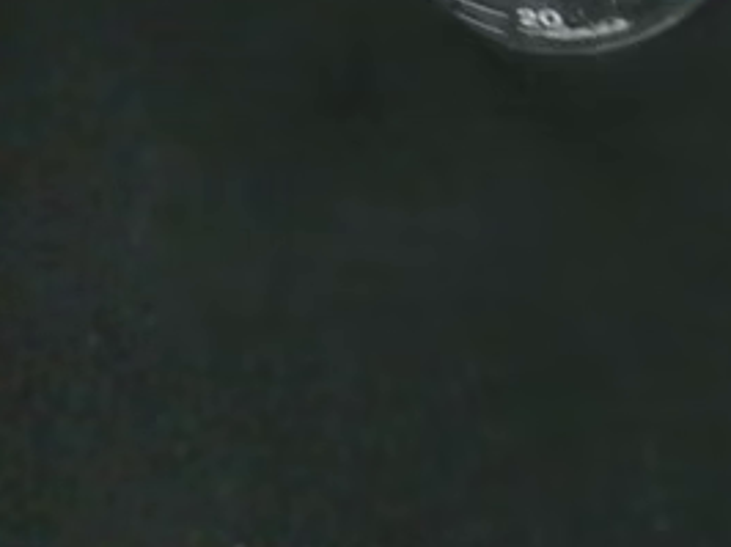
**Question:** i need the depth for the surface at (597,325)
Round it. Reply in plain English.
**Answer:** Around 21 centimetres.

**Question:** what is distance of the surface at (182,39) to the camera
Round it. Reply in plain English.
**Answer:** The camera is 24 centimetres from the surface at (182,39).

**Question:** How far is the surface at (707,284) away from the surface at (273,193)? Round it. Reply in plain English.
**Answer:** Best guess: 6 centimetres.

**Question:** How far off is the surface at (130,292) from whoever took this picture? Round it. Reply in plain English.
**Answer:** Somewhere near 23 centimetres.

**Question:** What's the as-the-crow-flies distance from the surface at (366,509) to the surface at (597,325)? Round it. Reply in plain English.
**Answer:** Roughly 4 centimetres.

**Question:** What's the camera's distance to the surface at (707,284)? Round it. Reply in plain English.
**Answer:** 21 centimetres from the camera.

**Question:** Say the depth of the surface at (366,509). Round it. Reply in plain English.
**Answer:** Approximately 21 centimetres.

